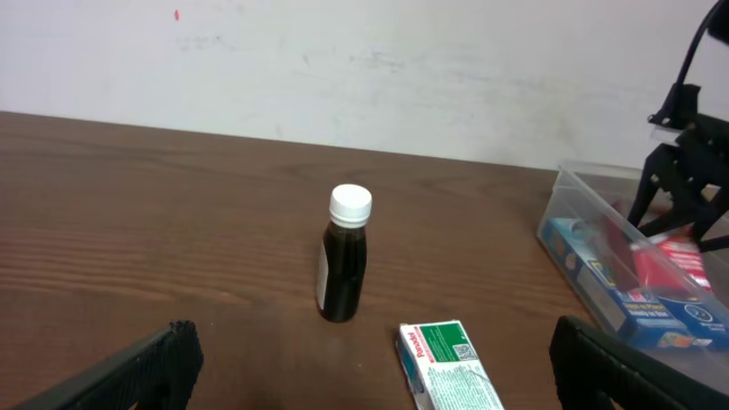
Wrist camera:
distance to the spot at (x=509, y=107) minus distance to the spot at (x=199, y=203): 17 cm
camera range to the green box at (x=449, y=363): 25 cm
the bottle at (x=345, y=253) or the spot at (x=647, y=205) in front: The bottle at (x=345, y=253)
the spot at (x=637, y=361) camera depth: 7 cm
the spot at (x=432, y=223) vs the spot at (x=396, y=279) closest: The spot at (x=396, y=279)
